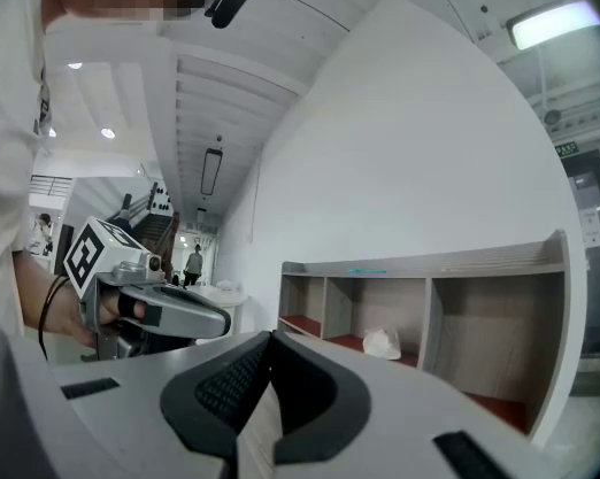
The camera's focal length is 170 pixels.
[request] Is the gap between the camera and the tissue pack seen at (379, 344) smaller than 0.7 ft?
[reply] No
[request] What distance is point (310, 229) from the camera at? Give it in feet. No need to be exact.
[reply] Looks like 3 ft.
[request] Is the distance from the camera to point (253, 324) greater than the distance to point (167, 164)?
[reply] No
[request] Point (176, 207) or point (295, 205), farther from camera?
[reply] Point (176, 207) is further away.
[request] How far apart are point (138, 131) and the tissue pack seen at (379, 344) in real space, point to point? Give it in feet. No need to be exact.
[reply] Looks like 20 ft.
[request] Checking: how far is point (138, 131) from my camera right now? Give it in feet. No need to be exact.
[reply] I'd say 10 ft.
